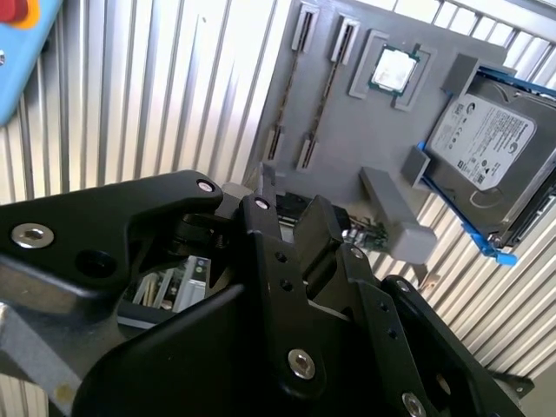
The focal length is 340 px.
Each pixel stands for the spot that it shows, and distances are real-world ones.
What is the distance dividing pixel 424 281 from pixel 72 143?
0.38 metres

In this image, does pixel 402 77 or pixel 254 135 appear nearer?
pixel 402 77

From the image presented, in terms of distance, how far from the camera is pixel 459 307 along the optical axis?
0.49m

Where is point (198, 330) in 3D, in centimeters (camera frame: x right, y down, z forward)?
(-1.6, 2.5, 6.9)

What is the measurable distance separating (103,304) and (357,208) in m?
0.36

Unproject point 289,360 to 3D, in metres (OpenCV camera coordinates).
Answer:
(0.002, 0.028, 0.063)

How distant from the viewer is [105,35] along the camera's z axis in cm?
31.5

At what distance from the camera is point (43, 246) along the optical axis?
0.205 ft

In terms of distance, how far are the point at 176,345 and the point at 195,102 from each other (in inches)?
12.50

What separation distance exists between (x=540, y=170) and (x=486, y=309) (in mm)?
348

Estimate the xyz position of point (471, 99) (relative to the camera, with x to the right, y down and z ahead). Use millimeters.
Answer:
(170, -95, 298)

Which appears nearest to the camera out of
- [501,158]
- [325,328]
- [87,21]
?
[325,328]

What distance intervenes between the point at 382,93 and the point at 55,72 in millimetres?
320

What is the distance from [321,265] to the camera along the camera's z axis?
0.12 metres

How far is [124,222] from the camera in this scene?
7.7cm

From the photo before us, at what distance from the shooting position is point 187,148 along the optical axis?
371 mm

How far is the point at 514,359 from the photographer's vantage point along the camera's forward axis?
54.3cm

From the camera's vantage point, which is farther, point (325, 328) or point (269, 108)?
point (269, 108)

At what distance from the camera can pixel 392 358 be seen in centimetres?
7.6

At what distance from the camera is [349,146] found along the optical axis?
360 millimetres

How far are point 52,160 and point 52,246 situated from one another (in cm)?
38.2

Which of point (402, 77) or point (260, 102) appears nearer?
point (402, 77)

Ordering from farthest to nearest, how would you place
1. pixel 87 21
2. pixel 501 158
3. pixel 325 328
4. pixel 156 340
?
pixel 87 21
pixel 501 158
pixel 325 328
pixel 156 340
